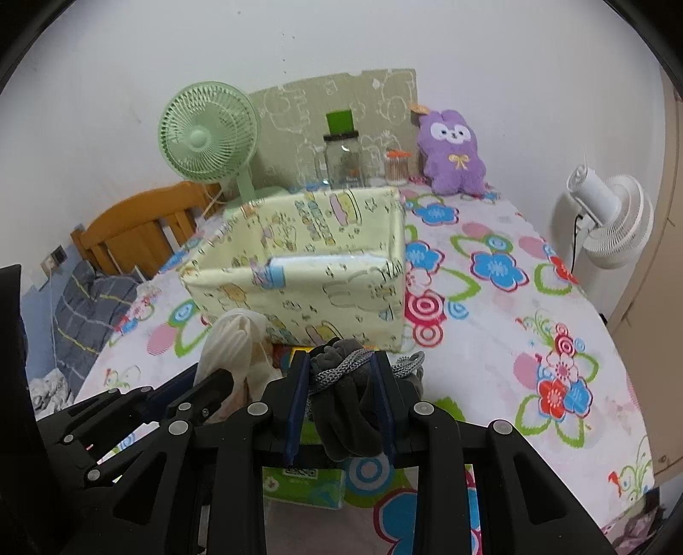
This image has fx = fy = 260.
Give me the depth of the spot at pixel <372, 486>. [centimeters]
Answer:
14.7 centimeters
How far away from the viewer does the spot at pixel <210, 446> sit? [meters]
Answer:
0.062 meters
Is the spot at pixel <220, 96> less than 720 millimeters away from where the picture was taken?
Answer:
Yes
